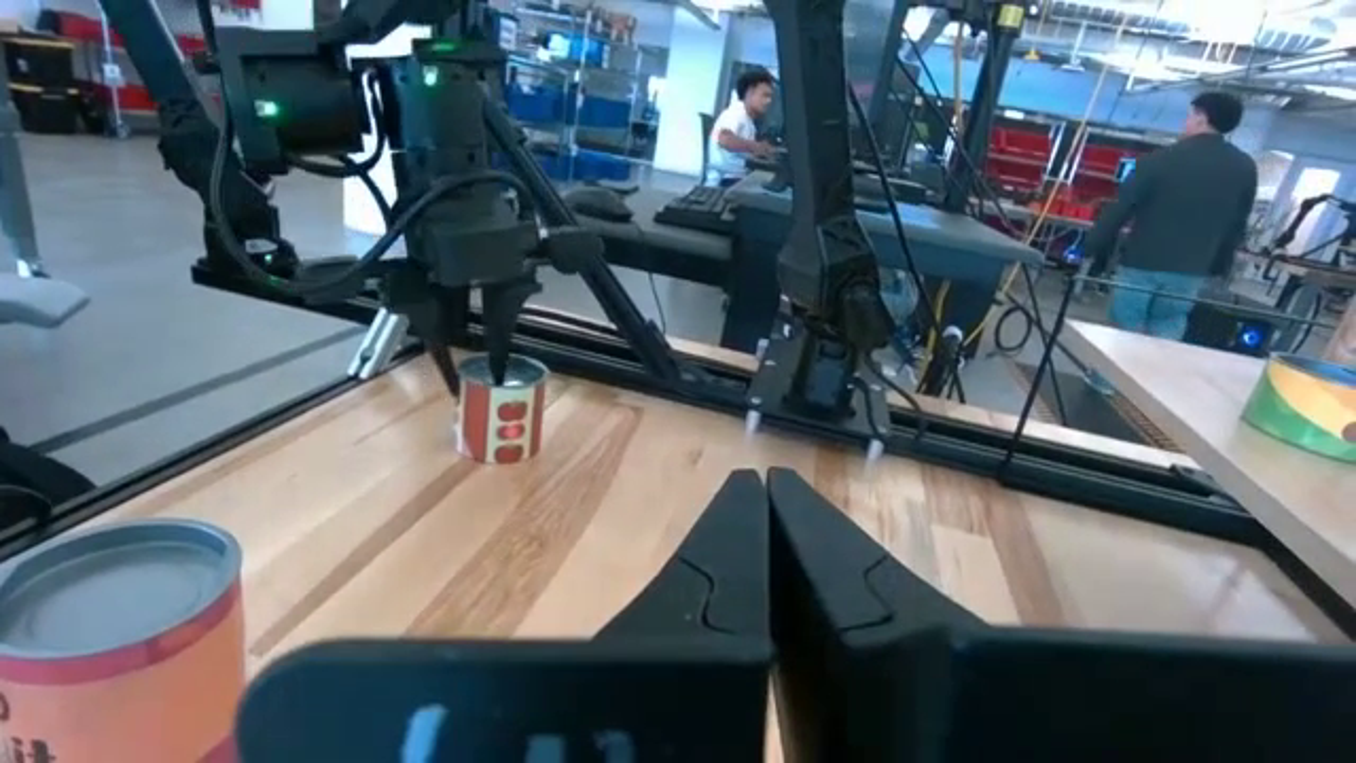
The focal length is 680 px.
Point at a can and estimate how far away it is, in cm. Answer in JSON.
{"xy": [501, 412], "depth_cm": 46.1}
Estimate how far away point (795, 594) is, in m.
0.076
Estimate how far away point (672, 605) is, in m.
0.062
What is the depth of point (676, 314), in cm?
109.3
